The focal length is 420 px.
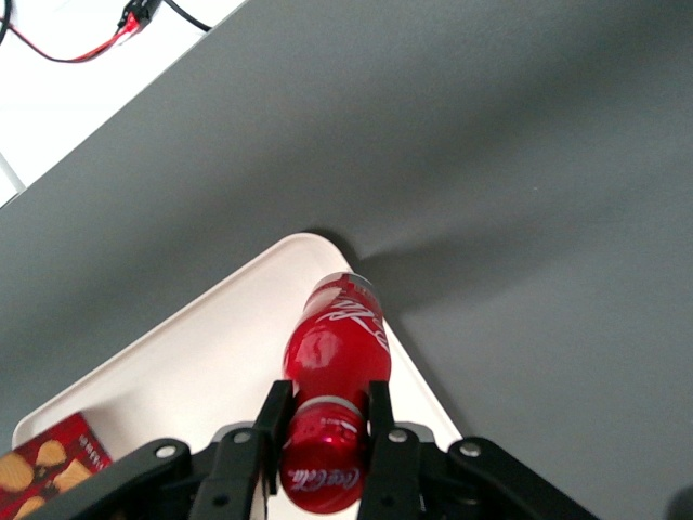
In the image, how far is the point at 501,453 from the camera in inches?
3.91

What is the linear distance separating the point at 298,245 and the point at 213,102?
0.410ft

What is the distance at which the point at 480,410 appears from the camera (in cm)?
31.1

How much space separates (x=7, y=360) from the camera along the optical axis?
0.37m

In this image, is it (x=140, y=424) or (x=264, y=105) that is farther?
(x=140, y=424)

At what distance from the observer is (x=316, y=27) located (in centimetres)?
29.5

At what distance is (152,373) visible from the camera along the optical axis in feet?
1.13

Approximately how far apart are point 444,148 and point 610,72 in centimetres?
11.6

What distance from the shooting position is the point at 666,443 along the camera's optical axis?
0.970 ft

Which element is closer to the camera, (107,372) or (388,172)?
(388,172)

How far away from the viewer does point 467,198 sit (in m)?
0.29

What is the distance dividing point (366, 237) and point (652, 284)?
0.657 feet

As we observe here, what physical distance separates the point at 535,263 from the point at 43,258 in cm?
39.4

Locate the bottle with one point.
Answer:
[332, 341]

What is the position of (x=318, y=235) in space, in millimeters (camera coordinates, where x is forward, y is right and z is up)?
(309, -24, 18)

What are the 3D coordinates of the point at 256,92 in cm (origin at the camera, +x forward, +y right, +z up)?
(30.6, -7.0, 12.4)

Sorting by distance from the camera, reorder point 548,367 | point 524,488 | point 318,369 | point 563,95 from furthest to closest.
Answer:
1. point 548,367
2. point 563,95
3. point 318,369
4. point 524,488

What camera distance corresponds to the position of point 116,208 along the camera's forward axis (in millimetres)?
334
